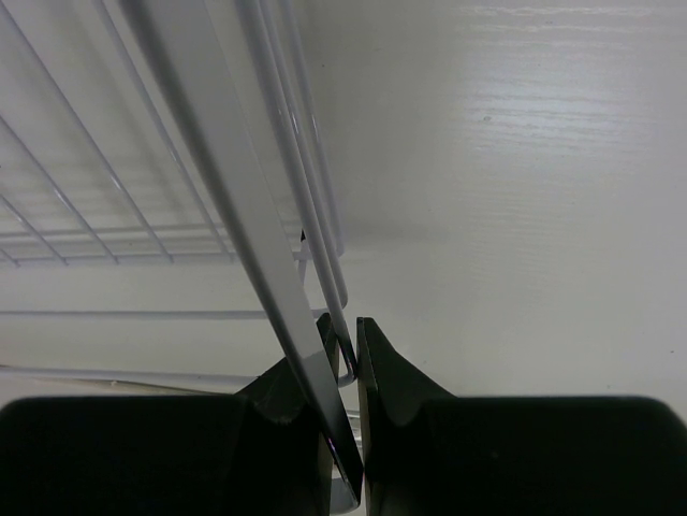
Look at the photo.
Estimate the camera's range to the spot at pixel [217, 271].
around 23.2 centimeters
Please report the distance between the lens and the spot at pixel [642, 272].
around 19.3 centimeters
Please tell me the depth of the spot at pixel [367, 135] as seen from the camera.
around 16.1 centimeters
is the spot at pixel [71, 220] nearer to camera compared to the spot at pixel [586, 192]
no
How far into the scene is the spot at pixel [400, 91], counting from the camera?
around 14.7 centimeters
